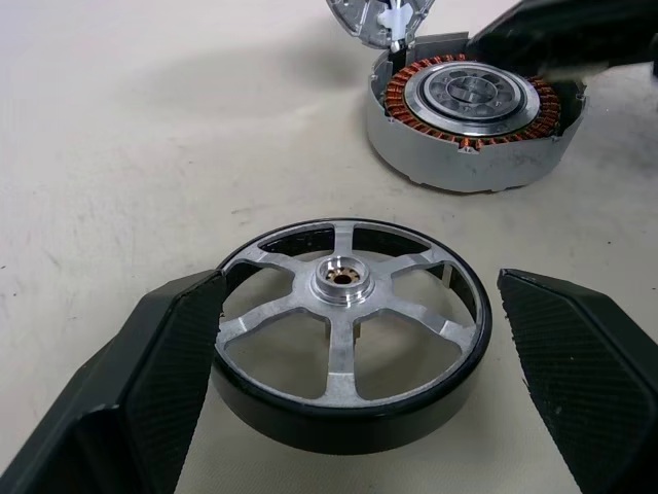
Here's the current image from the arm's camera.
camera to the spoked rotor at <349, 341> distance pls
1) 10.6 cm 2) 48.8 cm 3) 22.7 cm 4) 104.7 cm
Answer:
1
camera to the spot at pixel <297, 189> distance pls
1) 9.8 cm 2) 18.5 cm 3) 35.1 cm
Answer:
2
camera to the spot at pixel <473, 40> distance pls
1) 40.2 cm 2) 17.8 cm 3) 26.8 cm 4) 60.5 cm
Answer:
2
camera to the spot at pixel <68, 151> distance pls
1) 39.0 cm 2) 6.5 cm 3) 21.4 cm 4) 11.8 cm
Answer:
3
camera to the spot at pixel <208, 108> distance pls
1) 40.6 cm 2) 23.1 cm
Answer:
2
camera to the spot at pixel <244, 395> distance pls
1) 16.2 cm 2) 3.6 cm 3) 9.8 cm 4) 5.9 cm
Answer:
3
